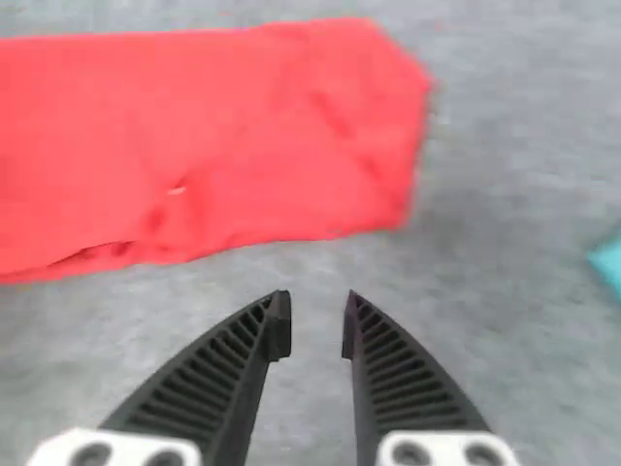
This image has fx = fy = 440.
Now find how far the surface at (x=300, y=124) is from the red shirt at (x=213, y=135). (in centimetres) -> 5.4 cm
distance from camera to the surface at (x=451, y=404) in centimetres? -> 8.6 cm
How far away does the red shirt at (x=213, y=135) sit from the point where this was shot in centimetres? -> 27.0 cm
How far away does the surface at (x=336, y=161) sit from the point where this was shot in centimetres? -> 26.9 cm
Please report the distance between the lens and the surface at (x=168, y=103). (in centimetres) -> 27.2 cm
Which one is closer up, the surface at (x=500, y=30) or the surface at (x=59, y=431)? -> the surface at (x=59, y=431)
